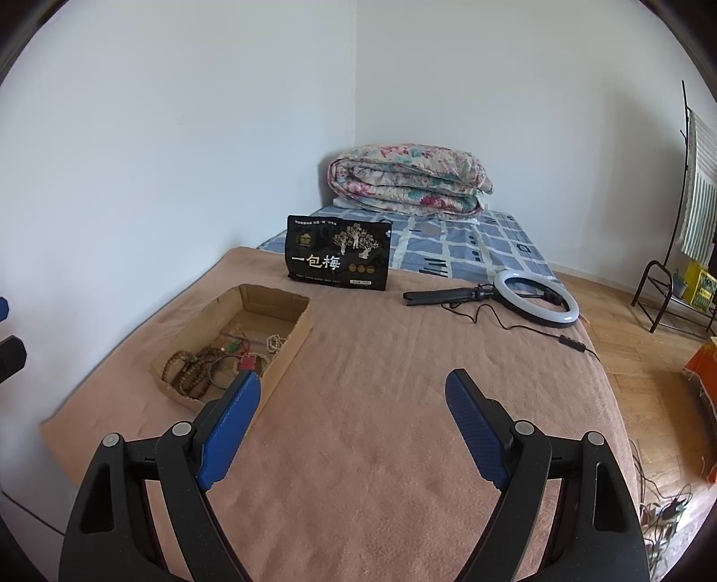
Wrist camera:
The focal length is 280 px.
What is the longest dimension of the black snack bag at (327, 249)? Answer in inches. 9.2
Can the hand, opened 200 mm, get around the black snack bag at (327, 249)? yes
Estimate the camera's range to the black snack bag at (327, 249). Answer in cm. 59.7
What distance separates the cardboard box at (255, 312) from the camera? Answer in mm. 522
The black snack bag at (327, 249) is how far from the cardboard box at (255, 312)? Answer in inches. 8.1
